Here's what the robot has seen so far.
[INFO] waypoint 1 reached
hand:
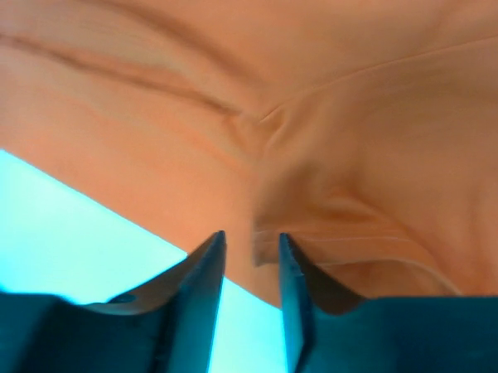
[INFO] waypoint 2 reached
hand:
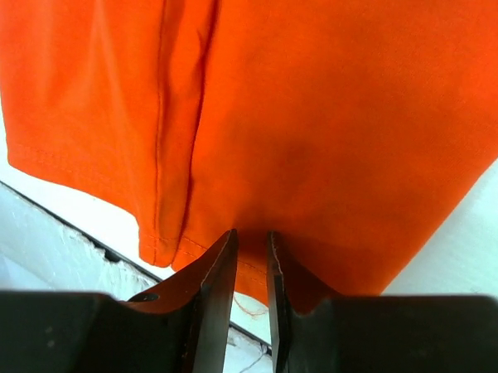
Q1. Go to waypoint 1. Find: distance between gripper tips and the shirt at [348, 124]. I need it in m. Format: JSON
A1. {"result_m": 0.068}

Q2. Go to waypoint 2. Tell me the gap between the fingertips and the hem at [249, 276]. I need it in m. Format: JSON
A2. {"result_m": 0.026}

